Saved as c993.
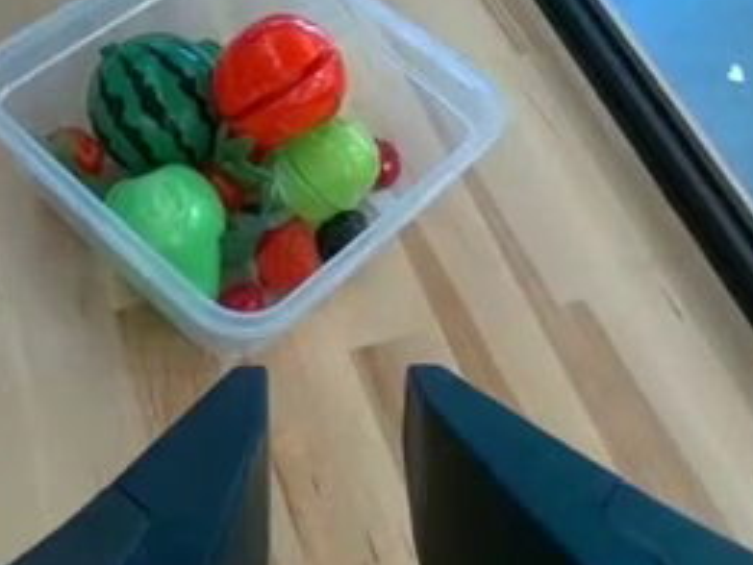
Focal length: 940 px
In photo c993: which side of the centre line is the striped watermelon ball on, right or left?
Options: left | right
left

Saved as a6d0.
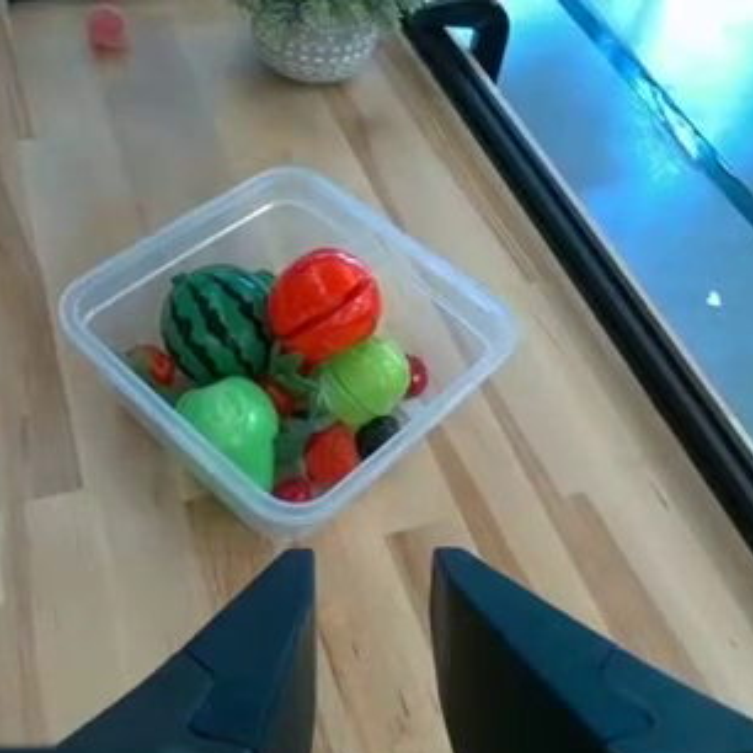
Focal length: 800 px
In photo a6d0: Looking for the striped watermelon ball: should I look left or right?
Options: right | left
left

